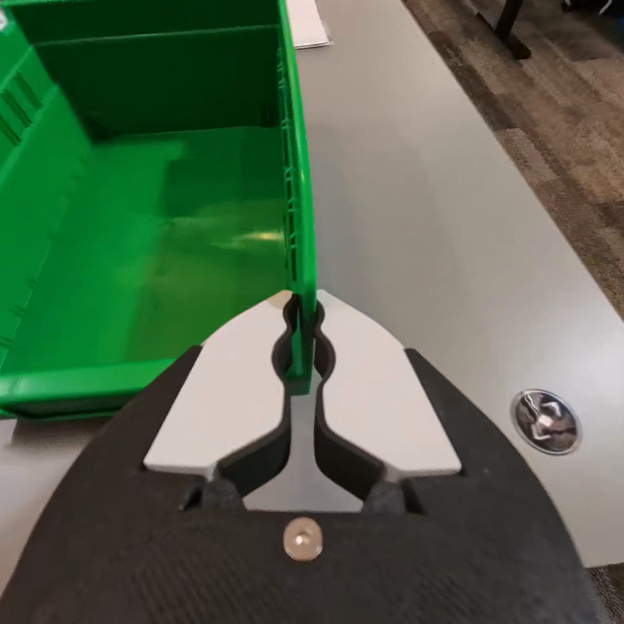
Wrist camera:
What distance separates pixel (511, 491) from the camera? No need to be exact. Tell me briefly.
Along the camera's viewing axis, pixel (511, 491) is 6 centimeters out.
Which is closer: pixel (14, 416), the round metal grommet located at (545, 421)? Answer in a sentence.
Comparing pixel (14, 416) and the round metal grommet located at (545, 421), the smaller distance from the camera belongs to pixel (14, 416).
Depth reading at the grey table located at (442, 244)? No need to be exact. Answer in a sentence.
Seen from the camera, the grey table located at (442, 244) lies at a depth of 25 centimeters.
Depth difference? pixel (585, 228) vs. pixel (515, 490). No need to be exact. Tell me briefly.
The range offset of pixel (585, 228) beyond pixel (515, 490) is 110 centimeters.
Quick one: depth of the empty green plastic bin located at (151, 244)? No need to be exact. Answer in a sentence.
The empty green plastic bin located at (151, 244) has a depth from the camera of 25 centimeters.
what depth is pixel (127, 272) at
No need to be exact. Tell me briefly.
Pixel (127, 272) is at a depth of 23 centimeters.
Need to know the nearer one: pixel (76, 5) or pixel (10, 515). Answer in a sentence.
Of pixel (10, 515) and pixel (76, 5), the one nearer the lens is pixel (10, 515).
